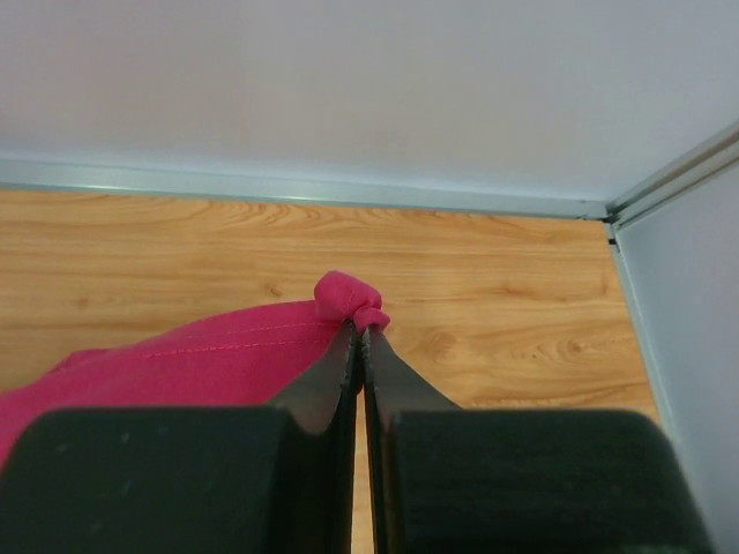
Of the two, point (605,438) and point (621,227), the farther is point (621,227).
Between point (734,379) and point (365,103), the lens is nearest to point (365,103).
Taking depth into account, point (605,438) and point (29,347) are forty centimetres apart.
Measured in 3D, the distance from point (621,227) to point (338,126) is forty-one centimetres.
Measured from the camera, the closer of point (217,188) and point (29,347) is point (29,347).
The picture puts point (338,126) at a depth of thirty-nine centimetres.
